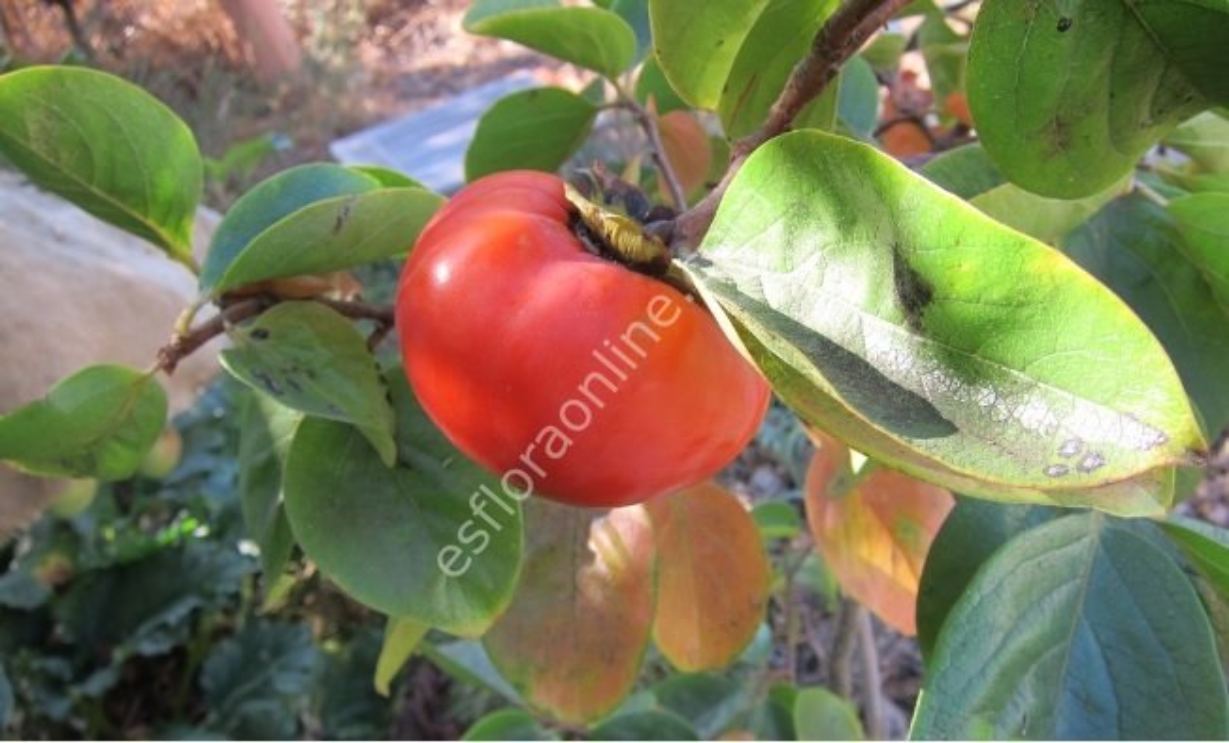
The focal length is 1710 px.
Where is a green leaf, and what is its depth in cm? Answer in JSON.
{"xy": [939, 332], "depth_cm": 29.4}
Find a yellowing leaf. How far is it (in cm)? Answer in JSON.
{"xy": [577, 610], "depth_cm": 48.1}
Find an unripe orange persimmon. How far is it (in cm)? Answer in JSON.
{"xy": [566, 353], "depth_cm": 33.2}
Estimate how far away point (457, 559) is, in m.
0.412
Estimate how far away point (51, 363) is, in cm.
54.6
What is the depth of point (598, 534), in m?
0.481
